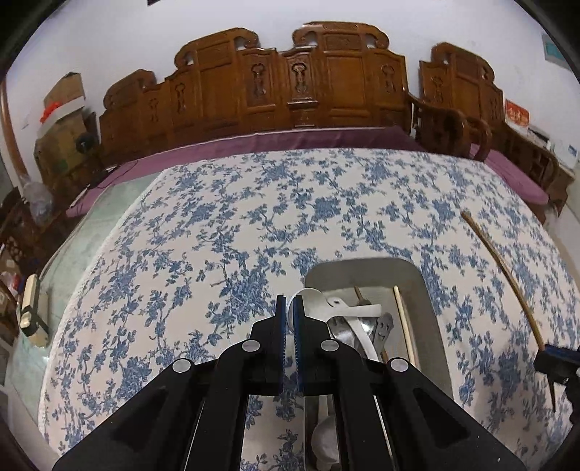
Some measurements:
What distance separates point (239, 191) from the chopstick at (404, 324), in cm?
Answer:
~37.9 cm.
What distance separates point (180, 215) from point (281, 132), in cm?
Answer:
~82.0 cm.
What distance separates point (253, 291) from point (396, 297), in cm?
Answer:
~17.4 cm.
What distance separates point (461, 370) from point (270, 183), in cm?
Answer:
~45.5 cm.
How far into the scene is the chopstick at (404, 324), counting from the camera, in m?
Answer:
~0.211 m.
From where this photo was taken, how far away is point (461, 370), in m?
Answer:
~0.162 m.
